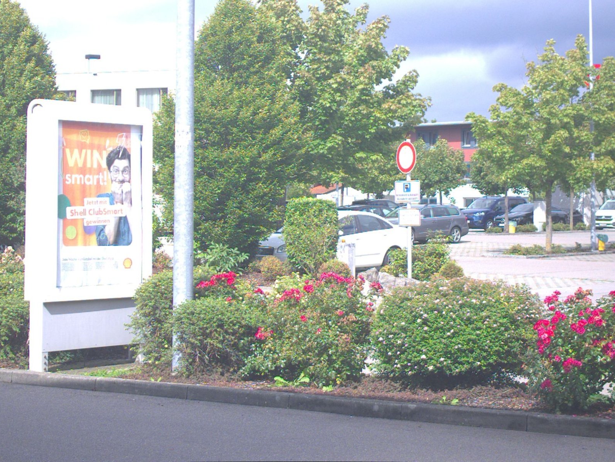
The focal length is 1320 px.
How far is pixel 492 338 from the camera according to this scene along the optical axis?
10.2 m

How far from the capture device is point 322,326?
11.0m

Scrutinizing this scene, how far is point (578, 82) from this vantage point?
3837cm

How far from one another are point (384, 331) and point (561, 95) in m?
28.3

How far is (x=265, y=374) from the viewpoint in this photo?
12.0 metres

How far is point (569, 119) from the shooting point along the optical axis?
37.6 meters

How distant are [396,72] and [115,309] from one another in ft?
61.2

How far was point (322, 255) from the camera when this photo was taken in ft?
82.4

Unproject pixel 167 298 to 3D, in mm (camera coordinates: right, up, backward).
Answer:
(-1346, -649, -12640)

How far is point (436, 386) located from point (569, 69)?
28.6 metres

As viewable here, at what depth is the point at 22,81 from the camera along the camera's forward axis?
3276 centimetres

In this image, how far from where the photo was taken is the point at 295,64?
27.3m

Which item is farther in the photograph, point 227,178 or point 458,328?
point 227,178

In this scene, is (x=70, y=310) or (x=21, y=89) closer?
(x=70, y=310)

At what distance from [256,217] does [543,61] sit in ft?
49.6

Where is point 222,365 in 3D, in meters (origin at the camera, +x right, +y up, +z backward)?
(-0.76, -1.19, -11.75)

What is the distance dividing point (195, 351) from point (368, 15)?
22455mm

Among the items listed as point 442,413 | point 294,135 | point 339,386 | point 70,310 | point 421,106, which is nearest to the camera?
point 442,413

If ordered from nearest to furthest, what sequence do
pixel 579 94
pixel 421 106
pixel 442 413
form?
pixel 442 413
pixel 421 106
pixel 579 94

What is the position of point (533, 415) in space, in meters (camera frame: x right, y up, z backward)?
(1.64, -1.33, -9.61)

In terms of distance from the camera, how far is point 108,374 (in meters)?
12.4

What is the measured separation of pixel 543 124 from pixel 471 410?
29.1m

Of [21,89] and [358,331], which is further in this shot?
[21,89]
